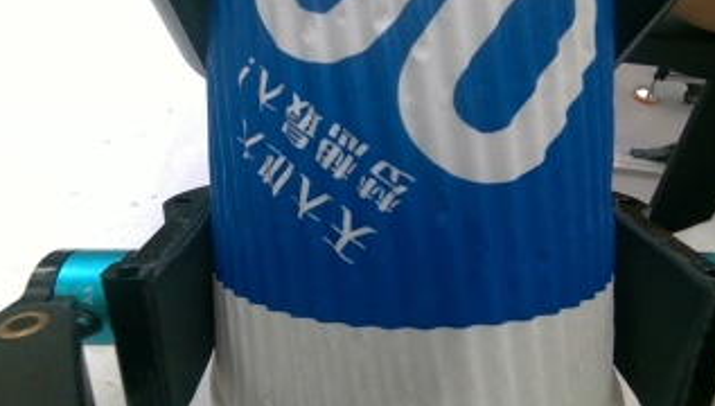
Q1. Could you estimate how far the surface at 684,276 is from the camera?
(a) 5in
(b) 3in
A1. (b)

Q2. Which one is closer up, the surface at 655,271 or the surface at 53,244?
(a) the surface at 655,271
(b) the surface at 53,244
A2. (a)

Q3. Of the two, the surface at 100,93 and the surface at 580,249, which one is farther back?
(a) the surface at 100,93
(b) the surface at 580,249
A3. (a)

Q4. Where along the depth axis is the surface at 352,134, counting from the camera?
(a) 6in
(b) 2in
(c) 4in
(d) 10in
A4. (b)

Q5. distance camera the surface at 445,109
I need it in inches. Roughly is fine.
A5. 2in.

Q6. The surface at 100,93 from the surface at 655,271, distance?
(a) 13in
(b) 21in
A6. (a)

